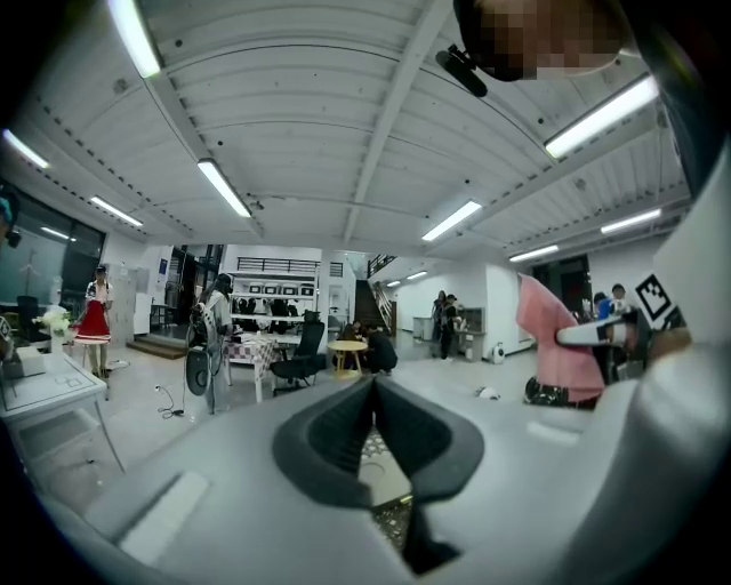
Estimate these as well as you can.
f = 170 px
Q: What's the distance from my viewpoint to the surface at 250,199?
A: 220.7 centimeters.
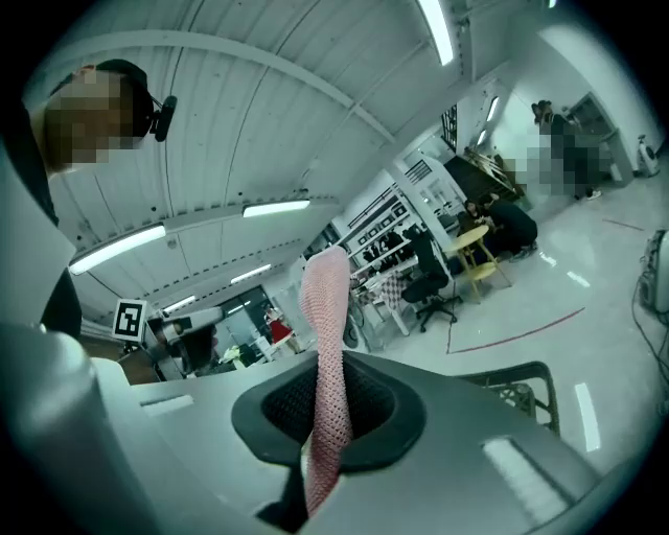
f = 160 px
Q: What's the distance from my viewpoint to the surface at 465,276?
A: 212.5 centimeters.
